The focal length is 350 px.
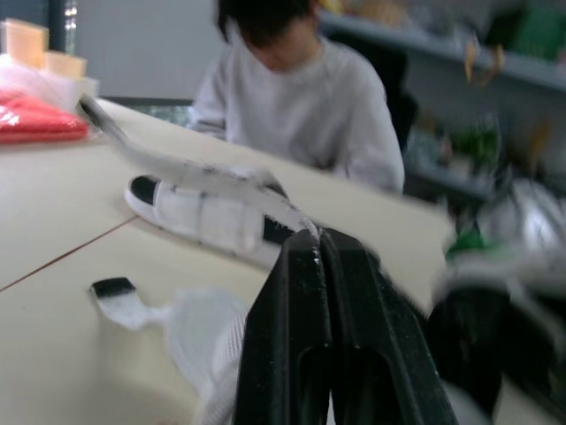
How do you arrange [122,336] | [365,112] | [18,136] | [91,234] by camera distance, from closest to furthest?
[122,336], [91,234], [18,136], [365,112]

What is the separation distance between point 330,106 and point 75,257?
2.147 ft

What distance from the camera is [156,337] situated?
0.665 feet

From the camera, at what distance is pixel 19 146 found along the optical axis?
41.4 centimetres

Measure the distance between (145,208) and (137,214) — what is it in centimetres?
1.8

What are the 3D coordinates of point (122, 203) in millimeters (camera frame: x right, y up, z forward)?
(-161, 8, 345)

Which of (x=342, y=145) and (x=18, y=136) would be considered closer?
(x=18, y=136)

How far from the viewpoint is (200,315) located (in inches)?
8.57

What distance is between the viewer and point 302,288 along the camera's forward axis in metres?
0.065

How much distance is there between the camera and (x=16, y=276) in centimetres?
22.1

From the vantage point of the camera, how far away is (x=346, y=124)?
0.800m

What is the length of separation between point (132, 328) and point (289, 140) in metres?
0.684

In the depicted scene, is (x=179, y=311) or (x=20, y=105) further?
(x=20, y=105)

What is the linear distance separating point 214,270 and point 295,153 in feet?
1.984

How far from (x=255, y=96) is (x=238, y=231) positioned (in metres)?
0.621

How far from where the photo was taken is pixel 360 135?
2.526ft

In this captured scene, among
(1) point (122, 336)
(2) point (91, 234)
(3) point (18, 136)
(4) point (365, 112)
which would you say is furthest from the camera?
(4) point (365, 112)

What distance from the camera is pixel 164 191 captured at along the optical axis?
31.5 centimetres

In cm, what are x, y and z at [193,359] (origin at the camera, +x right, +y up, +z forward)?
(-5.0, -8.2, 19.2)

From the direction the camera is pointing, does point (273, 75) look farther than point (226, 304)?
Yes

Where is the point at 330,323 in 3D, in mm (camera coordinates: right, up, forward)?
(8, -20, 61)

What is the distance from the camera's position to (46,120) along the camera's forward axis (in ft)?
1.446

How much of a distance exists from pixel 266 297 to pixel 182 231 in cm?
25.9
